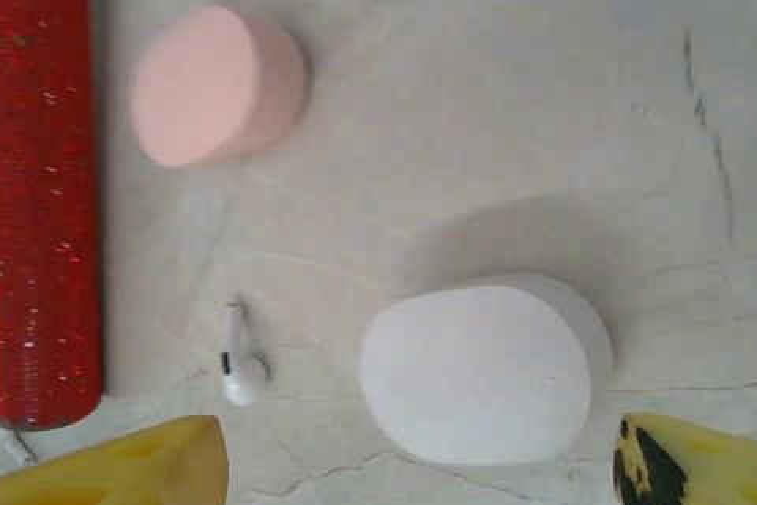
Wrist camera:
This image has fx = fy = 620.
To correct an aim that landed on the earbud near (240, 363) when the mic near (30, 150) was the target, which way in the image should it move, right or left? Left
Compared with the earbud near (240, 363), does the mic near (30, 150) have more room between it and the photo's top edge? No
Suppose the mic near (30, 150) gets towed away from the earbud near (240, 363). Which side of the mic near (30, 150) is at the back, right or left? Right
In a NumPy image array indexed as img[row, col] with row 0 at the top, is the row index of the earbud near (240, 363) larger than that of the mic near (30, 150)? Yes
